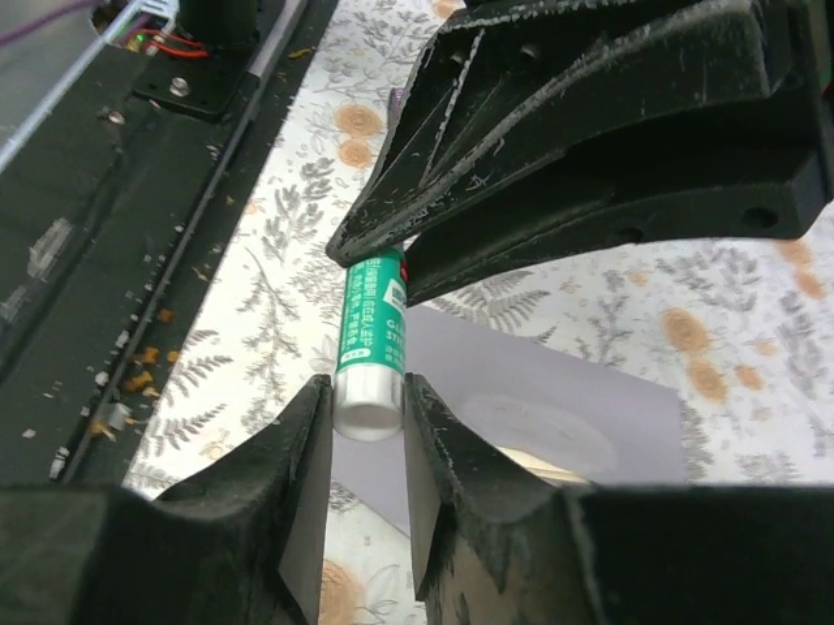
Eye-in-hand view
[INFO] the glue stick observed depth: 6 inches
